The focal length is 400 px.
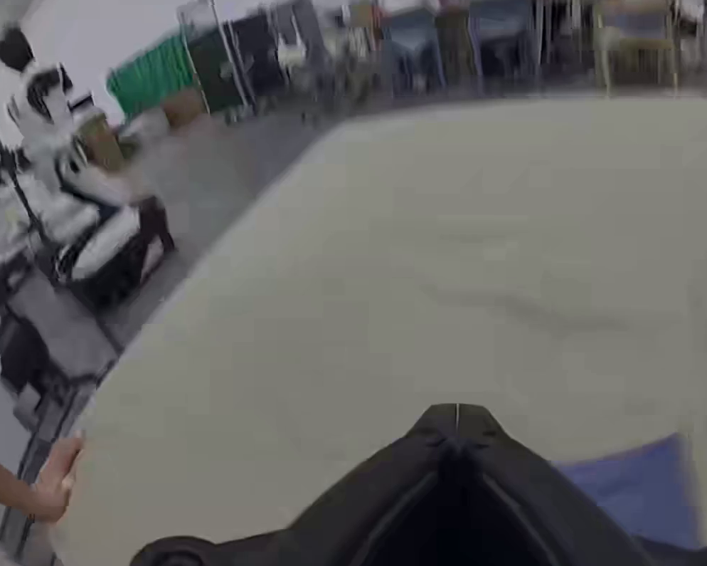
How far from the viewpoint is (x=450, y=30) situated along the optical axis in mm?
2956

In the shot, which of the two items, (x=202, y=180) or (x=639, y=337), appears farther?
(x=202, y=180)

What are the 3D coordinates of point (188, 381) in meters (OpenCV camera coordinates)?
(-0.283, 0.166, 0.654)

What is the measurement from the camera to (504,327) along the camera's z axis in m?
0.50

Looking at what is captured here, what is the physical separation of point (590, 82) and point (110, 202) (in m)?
3.62

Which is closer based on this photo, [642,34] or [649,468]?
[649,468]

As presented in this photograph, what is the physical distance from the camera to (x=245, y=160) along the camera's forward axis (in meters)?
3.75

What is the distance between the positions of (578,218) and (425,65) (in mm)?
3034

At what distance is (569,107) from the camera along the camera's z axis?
3.398 feet

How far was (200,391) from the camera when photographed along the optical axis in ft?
2.05

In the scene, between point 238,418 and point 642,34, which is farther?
point 642,34

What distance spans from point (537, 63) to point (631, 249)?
2896 mm

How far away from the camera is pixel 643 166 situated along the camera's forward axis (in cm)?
66.2

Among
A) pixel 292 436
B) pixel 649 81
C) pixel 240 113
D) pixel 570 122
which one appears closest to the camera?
pixel 292 436

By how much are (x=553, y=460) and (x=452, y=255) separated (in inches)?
15.20

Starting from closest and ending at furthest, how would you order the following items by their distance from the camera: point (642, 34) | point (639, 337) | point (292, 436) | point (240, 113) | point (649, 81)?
point (639, 337), point (292, 436), point (642, 34), point (649, 81), point (240, 113)

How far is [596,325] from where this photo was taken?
446 millimetres

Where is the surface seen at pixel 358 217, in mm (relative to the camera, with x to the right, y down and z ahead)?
(8, -143, 888)

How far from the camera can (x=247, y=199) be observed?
9.355ft

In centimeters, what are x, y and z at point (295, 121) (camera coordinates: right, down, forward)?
(-72.8, -180.7, 441.4)

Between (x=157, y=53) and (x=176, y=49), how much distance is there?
0.55 metres

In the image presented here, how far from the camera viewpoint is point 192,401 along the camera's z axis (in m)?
0.61

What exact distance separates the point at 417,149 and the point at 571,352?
0.82 m
